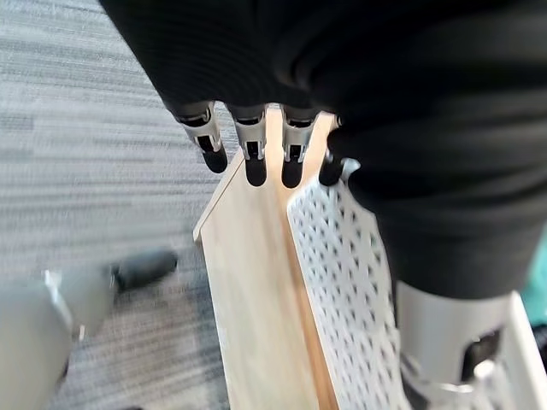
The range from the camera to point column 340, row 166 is 15.0 centimeters.
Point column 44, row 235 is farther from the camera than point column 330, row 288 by 30.5 centimeters.
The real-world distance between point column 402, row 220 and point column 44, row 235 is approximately 62.9 centimeters.
